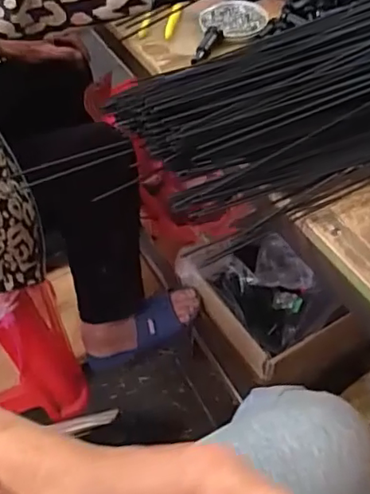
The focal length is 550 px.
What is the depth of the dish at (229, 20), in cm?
75.6
